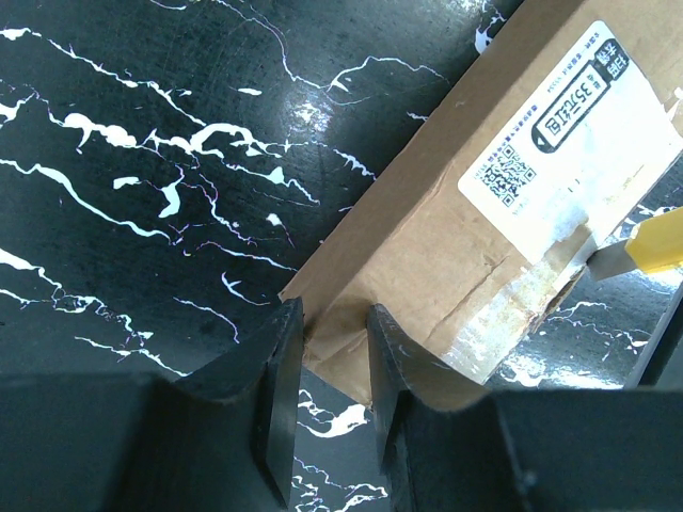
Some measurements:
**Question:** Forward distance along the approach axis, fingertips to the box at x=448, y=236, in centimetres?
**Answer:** 2.0 cm

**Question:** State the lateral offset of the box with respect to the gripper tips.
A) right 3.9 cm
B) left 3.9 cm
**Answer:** A

